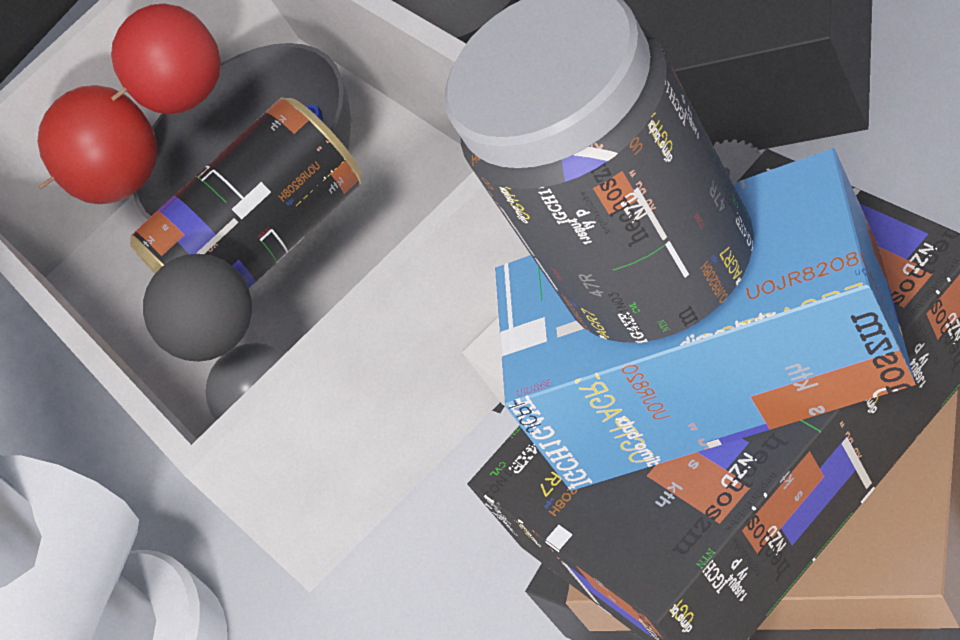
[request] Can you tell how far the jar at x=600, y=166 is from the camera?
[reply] about 56.3 cm
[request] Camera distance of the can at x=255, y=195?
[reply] about 96.0 cm
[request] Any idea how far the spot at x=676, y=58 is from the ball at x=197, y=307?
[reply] about 28.1 cm
